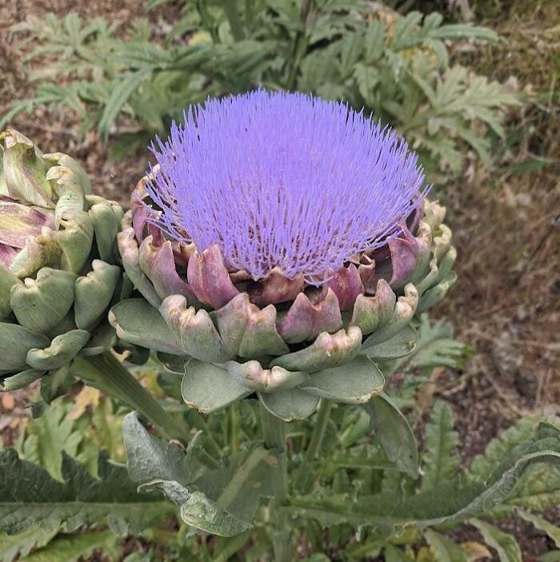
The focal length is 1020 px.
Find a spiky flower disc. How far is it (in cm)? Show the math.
Position in the image: (285, 184)
Edges: (155, 174), (419, 189)
Apparent size = sqrt((419 - 155)^2 + (189 - 174)^2) = 264 px
Physical size: about 10.4 cm
Distance from the camera = focal length * physical size / apparent size = 1020 * 10.4 / 264 = 40.2 cm
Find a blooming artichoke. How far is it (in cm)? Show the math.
Position in the image: (280, 254)
Edges: (124, 338), (422, 173)
Apparent size = sqrt((422 - 124)^2 + (338 - 173)^2) = 341 px
Physical size: about 13.1 cm
Distance from the camera = focal length * physical size / apparent size = 1020 * 13.1 / 341 = 39.2 cm
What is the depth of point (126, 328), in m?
0.388
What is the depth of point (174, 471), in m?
0.408
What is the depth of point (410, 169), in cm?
41.1
